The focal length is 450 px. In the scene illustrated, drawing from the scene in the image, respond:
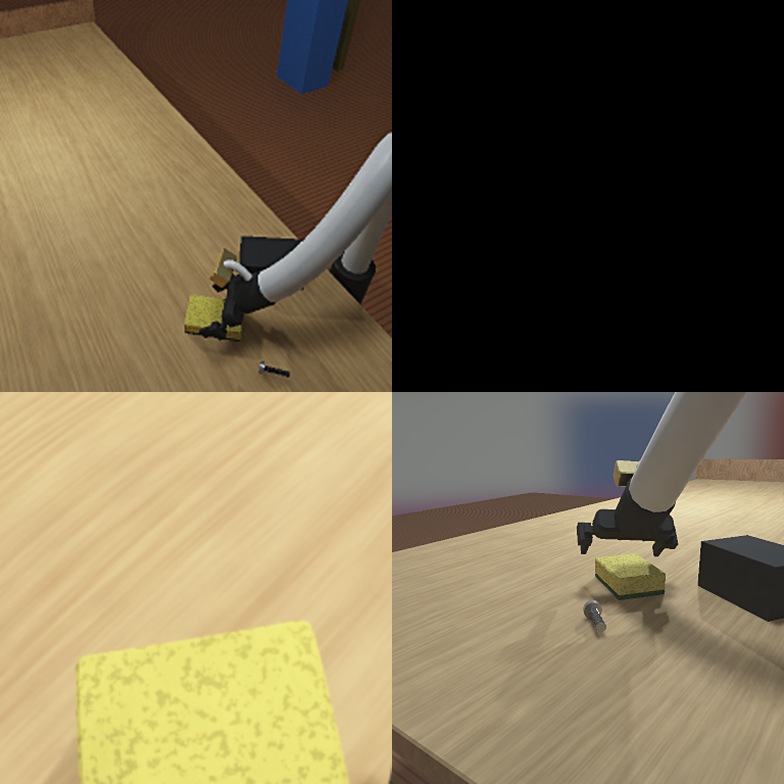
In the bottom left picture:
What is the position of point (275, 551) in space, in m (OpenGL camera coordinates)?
(0.032, 0.015, -0.180)

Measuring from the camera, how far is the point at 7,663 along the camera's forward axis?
16.9 cm

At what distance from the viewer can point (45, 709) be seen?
15.8 cm

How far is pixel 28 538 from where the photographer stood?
0.203 m

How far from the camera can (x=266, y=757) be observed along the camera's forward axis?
0.109m

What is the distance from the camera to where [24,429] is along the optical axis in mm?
251

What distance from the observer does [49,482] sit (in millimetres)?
220

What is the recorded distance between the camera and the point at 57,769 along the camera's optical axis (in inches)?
5.71

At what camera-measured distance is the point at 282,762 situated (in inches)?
4.23

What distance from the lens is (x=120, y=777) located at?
4.36 inches

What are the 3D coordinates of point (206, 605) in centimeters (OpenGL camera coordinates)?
(0.4, -0.7, -17.1)
